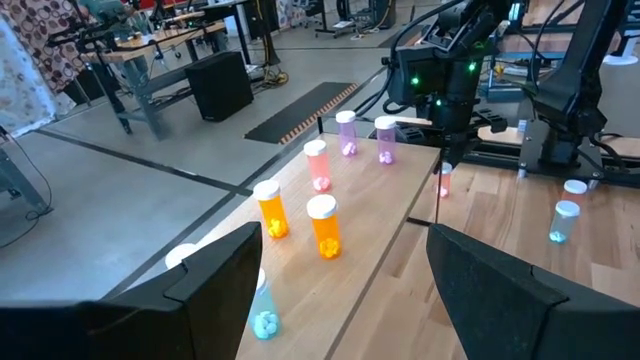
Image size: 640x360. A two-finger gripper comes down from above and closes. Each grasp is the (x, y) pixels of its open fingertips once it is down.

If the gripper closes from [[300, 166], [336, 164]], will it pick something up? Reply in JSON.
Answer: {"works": true}

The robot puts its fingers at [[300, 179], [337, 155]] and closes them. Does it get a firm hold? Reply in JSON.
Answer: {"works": true}

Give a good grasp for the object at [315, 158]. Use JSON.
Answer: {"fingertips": [[299, 169], [337, 162]]}

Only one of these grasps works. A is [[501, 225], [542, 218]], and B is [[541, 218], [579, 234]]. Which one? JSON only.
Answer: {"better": "B", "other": "misses"}

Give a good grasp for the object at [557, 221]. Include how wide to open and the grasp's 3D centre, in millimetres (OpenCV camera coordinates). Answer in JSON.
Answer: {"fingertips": [[543, 217], [583, 228]], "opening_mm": 48, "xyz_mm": [346, 58, 461]}

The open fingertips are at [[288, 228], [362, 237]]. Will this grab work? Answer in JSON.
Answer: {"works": true}

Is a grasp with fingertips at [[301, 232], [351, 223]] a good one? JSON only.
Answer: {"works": true}

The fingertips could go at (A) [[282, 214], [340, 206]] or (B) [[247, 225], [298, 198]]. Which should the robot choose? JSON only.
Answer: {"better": "B", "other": "finger_hits_object"}

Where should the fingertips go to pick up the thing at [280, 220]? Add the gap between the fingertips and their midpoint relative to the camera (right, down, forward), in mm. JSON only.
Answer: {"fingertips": [[245, 213], [301, 206]], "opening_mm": 61, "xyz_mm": [-52, 29, 343]}

